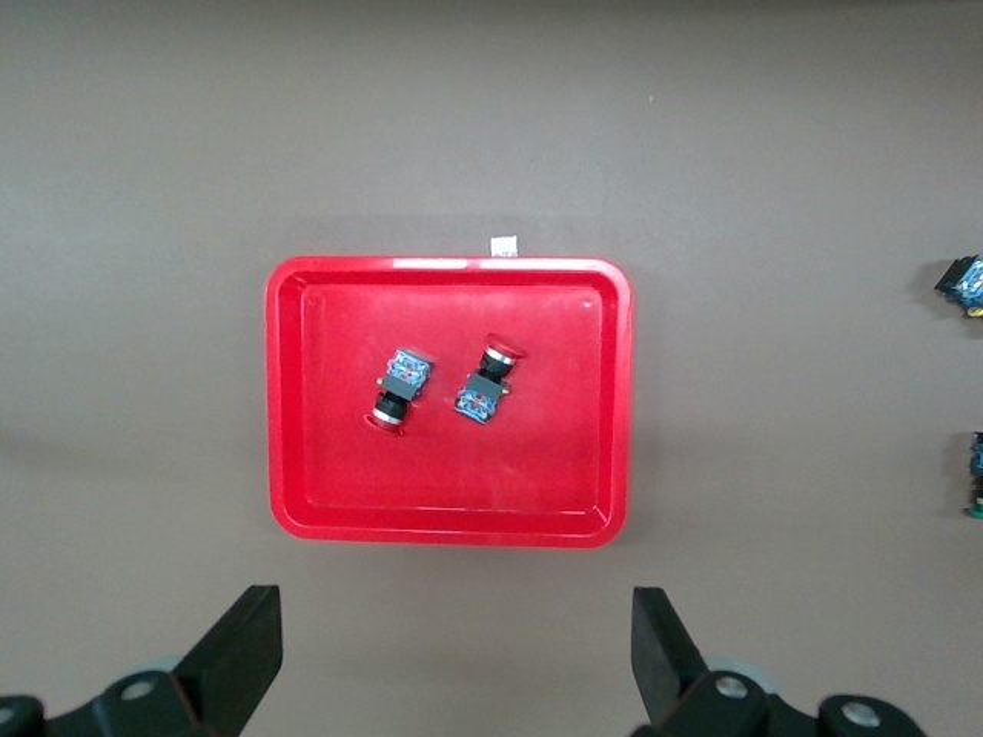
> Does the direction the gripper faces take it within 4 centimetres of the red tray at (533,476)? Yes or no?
No
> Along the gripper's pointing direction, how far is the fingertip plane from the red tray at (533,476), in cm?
Roughly 40.4 centimetres ahead of the tips.
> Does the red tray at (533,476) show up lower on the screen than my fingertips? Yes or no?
No.
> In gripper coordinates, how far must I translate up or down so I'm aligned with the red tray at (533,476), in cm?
Go 7.1 centimetres down.
